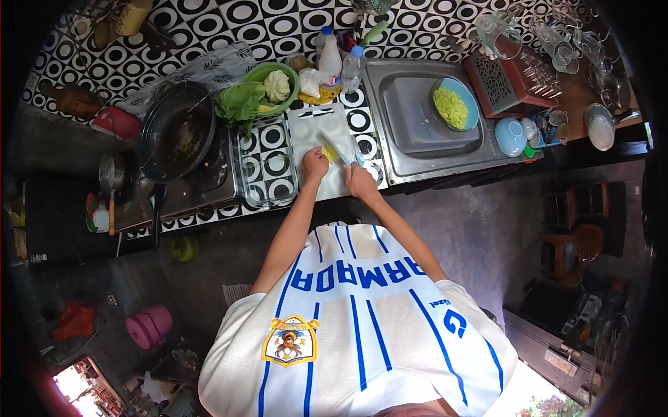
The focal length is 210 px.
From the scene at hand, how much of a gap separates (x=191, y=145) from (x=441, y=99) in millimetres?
852

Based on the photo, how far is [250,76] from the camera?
1.962ft

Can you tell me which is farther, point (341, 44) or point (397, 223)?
point (341, 44)

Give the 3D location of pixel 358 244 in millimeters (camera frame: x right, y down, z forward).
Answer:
(56, 90, 446)

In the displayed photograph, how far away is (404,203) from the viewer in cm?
155.7

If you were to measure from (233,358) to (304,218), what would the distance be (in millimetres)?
363

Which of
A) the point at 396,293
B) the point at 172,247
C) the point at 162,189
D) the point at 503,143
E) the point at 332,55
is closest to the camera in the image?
the point at 396,293

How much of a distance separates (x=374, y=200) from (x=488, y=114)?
704 millimetres

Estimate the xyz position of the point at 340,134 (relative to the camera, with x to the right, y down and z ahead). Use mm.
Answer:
(26, -229, 702)

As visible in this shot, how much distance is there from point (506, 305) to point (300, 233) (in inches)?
99.42

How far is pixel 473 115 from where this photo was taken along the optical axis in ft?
2.06

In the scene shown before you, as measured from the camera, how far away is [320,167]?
592 mm

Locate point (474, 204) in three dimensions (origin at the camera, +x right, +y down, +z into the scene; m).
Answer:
(1.246, 0.020, 1.591)

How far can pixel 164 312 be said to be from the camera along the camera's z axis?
132.6cm

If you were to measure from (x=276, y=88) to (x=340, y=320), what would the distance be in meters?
0.68

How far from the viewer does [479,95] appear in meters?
0.70

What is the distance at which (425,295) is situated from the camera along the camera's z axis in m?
0.26

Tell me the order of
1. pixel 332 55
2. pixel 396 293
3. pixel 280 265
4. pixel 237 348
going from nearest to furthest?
pixel 237 348, pixel 396 293, pixel 280 265, pixel 332 55

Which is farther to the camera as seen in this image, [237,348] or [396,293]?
[396,293]

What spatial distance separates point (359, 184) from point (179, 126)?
61.0 cm

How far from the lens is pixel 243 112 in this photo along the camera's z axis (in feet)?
1.75

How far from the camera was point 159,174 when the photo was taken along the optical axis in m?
0.50

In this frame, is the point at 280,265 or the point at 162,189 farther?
the point at 162,189
